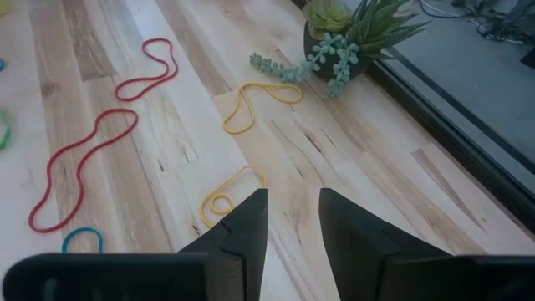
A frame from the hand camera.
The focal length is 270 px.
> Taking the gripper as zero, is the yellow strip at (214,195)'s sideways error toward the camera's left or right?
left
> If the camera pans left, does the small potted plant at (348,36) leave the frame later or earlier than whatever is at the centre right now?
earlier
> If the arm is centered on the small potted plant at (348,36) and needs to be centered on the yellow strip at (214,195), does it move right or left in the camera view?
left
